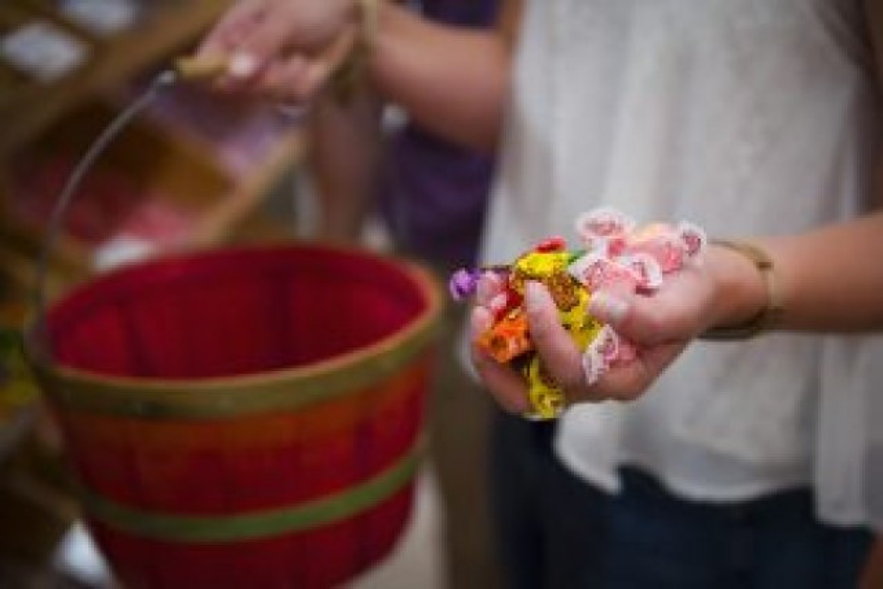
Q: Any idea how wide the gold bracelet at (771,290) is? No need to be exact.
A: about 58 millimetres
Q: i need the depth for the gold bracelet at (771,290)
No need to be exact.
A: about 968 millimetres
